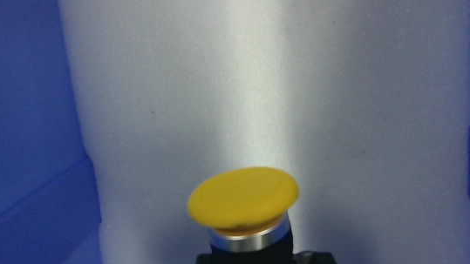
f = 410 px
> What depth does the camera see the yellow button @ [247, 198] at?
approximately 143 millimeters
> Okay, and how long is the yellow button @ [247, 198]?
approximately 40 millimeters
